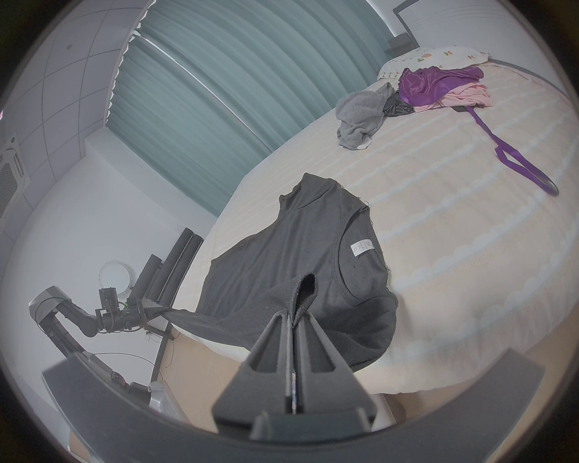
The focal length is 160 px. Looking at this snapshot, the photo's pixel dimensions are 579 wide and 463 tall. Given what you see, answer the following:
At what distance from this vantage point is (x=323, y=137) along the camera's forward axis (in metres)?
0.667

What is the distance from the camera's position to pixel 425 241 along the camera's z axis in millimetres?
159

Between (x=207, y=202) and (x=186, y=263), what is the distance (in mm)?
1120

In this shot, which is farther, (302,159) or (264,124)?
(264,124)

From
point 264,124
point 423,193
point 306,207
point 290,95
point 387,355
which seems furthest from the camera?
point 264,124

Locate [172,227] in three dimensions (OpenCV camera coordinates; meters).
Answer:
(-1.770, -0.059, 2.043)

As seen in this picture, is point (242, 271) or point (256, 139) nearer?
point (242, 271)

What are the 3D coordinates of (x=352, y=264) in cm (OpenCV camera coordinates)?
(8.8, 4.6, 20.7)

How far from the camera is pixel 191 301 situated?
564 millimetres

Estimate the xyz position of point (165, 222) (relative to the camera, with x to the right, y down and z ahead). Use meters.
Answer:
(-1.856, -0.130, 1.963)

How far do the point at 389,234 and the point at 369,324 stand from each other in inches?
5.17

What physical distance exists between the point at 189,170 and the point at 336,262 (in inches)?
100.79

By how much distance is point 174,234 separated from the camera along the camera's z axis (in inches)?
80.48

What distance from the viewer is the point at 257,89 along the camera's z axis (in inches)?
46.62

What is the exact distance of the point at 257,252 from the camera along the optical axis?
0.415 metres

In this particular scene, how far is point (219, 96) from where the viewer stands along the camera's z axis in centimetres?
124.6

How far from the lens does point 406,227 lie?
19.1 cm

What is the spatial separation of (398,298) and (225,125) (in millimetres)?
2087

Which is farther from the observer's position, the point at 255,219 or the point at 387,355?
the point at 255,219

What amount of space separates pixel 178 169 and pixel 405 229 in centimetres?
263.8

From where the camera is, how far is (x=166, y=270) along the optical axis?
1725 millimetres

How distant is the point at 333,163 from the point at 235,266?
16.96 inches

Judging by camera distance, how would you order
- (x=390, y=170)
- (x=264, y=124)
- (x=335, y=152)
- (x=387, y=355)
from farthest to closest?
(x=264, y=124) > (x=335, y=152) > (x=390, y=170) > (x=387, y=355)
